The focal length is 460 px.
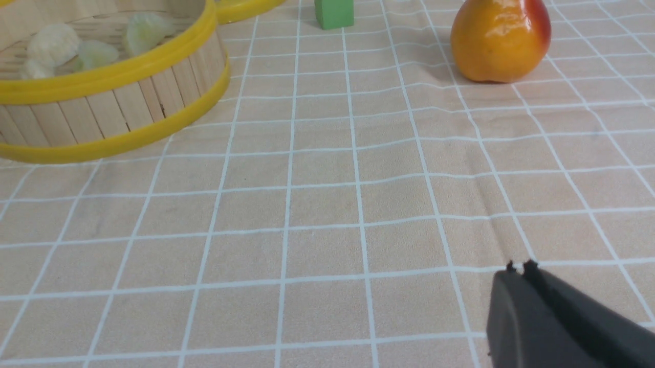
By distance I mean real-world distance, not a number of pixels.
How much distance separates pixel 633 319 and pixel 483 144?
6.12 inches

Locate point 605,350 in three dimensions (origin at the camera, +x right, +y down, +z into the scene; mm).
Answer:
(46, 27, 80)

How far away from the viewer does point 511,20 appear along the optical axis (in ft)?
1.202

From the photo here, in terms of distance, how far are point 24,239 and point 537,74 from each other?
1.382ft

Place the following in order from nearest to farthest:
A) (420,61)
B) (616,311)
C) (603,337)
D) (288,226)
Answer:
(603,337)
(616,311)
(288,226)
(420,61)

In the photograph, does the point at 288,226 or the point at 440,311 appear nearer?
the point at 440,311

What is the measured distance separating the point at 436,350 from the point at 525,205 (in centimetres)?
12.3

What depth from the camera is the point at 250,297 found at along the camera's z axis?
0.263 meters

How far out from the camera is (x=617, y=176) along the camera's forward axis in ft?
1.042

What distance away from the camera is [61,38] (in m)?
0.412

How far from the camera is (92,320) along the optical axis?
0.847 ft

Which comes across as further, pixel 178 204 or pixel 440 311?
pixel 178 204

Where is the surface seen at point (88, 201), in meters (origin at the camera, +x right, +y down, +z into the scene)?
(-0.174, 0.006, 0.327)

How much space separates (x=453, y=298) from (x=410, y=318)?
0.090 feet

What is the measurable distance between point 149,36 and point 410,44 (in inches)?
9.78

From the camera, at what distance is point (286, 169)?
0.342 metres

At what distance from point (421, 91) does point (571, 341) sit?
0.346 meters

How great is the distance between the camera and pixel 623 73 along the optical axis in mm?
411

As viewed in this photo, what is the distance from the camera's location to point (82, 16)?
1.589ft

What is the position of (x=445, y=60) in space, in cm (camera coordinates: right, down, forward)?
(10.4, -12.7, 44.4)

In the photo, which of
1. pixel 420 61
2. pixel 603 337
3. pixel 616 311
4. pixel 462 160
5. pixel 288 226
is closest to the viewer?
pixel 603 337

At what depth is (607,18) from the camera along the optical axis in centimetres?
49.1

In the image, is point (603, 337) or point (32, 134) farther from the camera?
point (32, 134)
